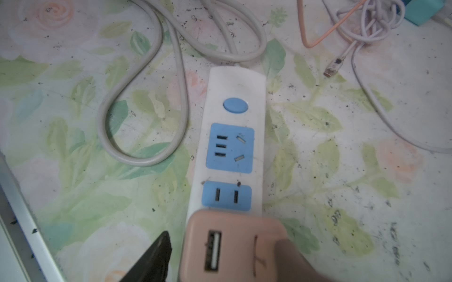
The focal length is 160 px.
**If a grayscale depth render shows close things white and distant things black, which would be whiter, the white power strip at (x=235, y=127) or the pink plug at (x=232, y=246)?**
The pink plug.

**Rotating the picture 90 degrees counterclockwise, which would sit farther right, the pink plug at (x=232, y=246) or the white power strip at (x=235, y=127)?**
The pink plug.

